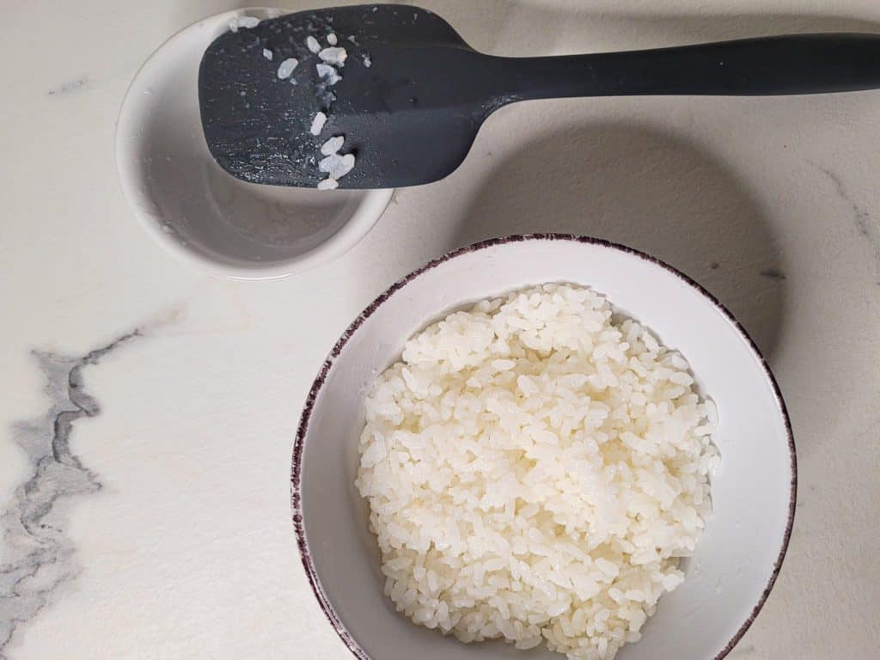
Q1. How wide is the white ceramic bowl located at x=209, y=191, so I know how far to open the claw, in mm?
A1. 86 mm

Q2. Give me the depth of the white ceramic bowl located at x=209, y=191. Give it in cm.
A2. 41.9 cm

